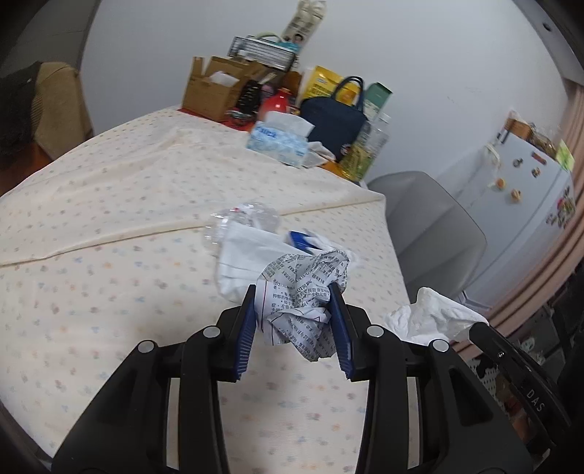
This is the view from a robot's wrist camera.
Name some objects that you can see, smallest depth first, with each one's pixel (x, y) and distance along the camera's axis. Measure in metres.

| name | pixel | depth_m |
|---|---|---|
| white cloth | [433, 315] | 0.139 |
| white cloth | [246, 251] | 0.220 |
| clear plastic bag | [256, 214] | 0.272 |
| blue tissue pack | [288, 148] | 0.474 |
| brown cardboard box | [202, 97] | 0.520 |
| clear plastic bottle | [372, 137] | 0.577 |
| gray chair | [438, 246] | 0.586 |
| red bottle | [280, 102] | 0.615 |
| dark blue handbag | [337, 125] | 0.636 |

